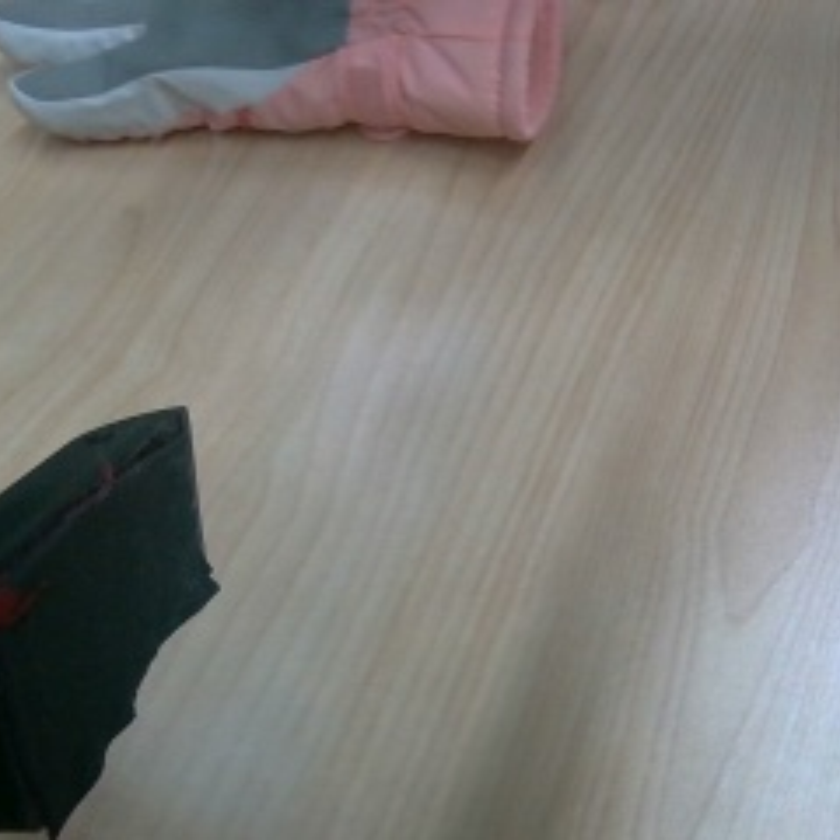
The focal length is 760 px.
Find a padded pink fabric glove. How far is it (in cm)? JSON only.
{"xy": [386, 64], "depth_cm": 23.7}
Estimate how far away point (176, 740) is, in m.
0.18
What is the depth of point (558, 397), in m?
0.22
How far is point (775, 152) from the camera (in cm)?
25.6
